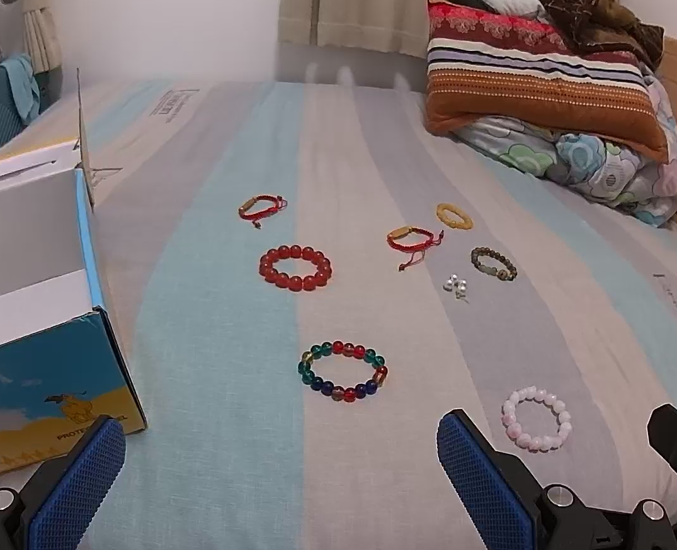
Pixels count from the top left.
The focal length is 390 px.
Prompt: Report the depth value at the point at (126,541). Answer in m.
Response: about 0.176 m

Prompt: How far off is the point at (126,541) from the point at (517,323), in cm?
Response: about 40.7 cm

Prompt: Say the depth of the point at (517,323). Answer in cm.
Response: about 38.7 cm

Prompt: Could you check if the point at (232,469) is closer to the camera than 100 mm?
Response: no

